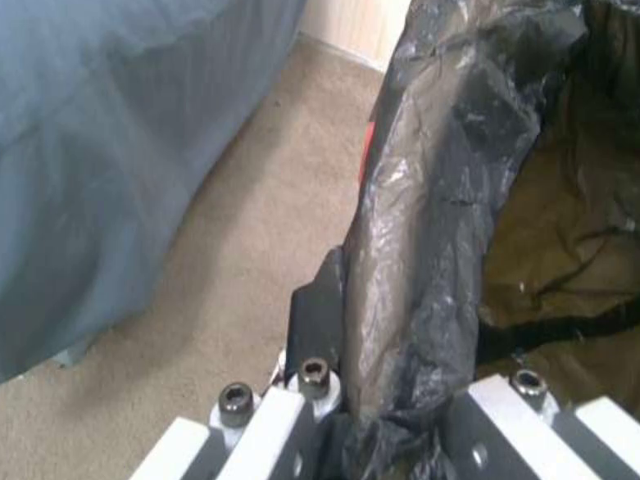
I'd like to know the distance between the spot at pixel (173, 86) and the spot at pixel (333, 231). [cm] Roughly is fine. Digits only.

33

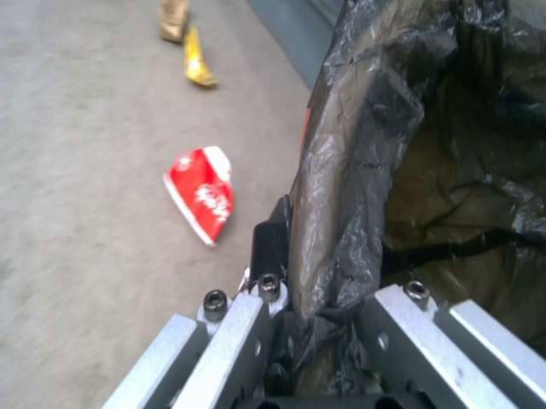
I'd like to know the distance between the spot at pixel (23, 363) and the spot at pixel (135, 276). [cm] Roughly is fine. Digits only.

14

